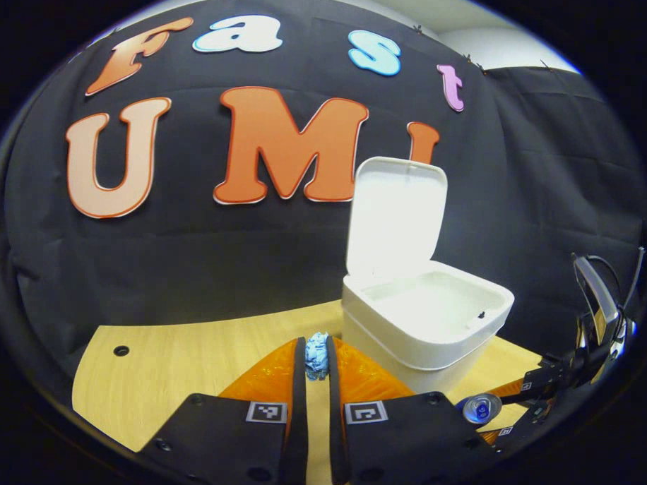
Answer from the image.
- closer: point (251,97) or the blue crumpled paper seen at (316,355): the blue crumpled paper seen at (316,355)
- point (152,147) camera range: 321 mm
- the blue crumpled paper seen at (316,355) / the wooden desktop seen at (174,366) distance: 500 mm
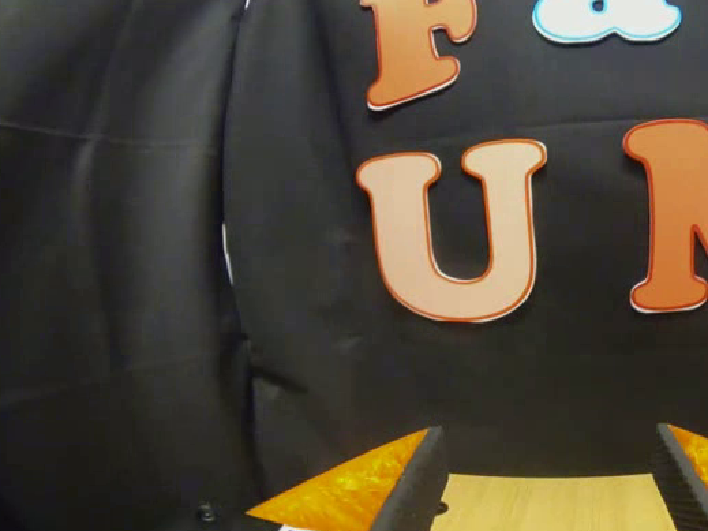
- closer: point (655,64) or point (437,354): point (655,64)
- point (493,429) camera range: 637 mm
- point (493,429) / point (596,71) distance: 642 mm
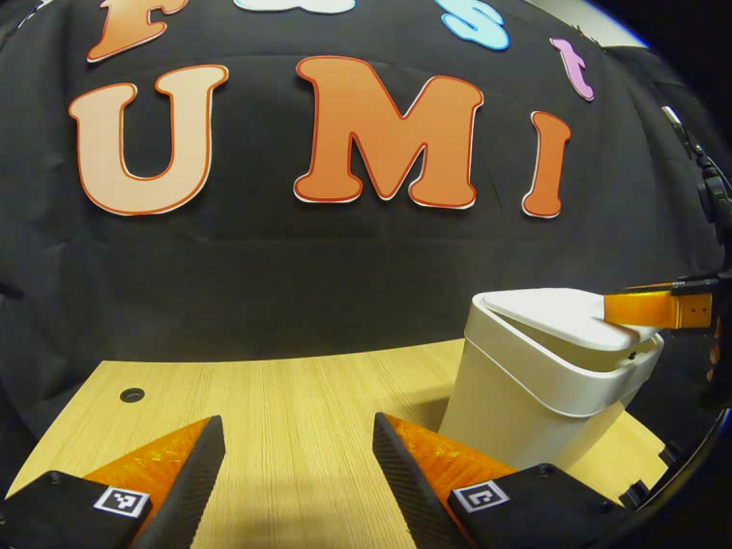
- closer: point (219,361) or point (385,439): point (385,439)
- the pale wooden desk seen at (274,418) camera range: 466 mm
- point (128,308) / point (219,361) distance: 235 mm
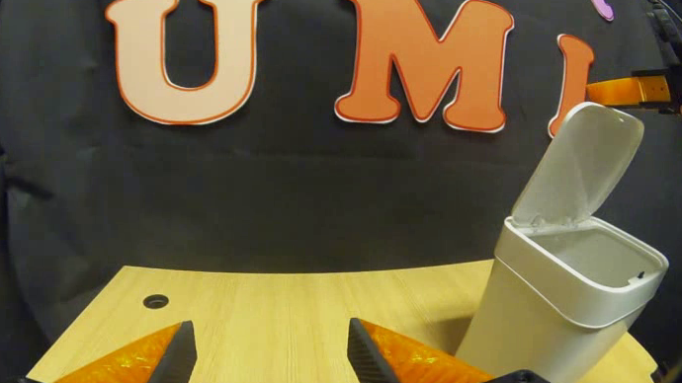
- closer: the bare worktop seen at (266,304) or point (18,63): point (18,63)
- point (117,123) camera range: 442 mm
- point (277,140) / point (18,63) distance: 490 mm
